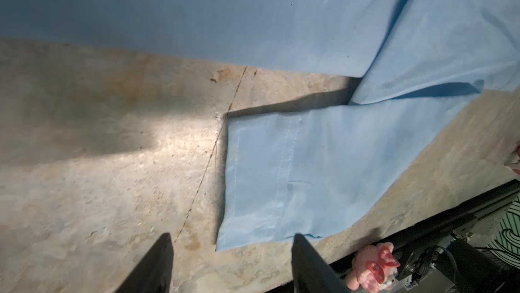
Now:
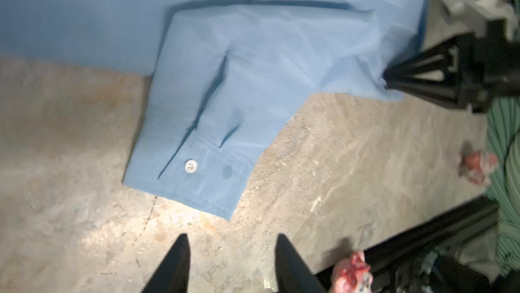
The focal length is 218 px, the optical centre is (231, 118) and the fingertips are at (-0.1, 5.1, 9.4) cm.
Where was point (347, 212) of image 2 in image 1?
[386, 206]
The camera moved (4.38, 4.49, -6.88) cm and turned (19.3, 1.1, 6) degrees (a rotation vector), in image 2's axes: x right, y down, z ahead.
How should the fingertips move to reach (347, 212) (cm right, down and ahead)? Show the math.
In image 1: (386, 206)
Lens distortion: small
Corrected for the turn = (386, 206) rotated by (-19.3, -1.1, -6) degrees = (426, 285)
Parallax in x = 426 - 347 = 79 px
Pixels from centre = 426 - 231 = 195 px
Depth = (focal length * move right - pixels from centre * move ahead) / parallax = (218 * 4.38 - 195 * (-6.88)) / 79 = (954.84 - (-1341.6)) / 79 = 2296.44 / 79 = 29.1 cm
Right of the camera ~ 15.5 cm
Down from the camera ~ 11.8 cm
Offset = (right, down, depth) - fingertips = (15.5, 11.8, 29.1) - (-0.1, 5.1, 9.4) = (15.6, 6.7, 19.7) cm
Between the fingers? no
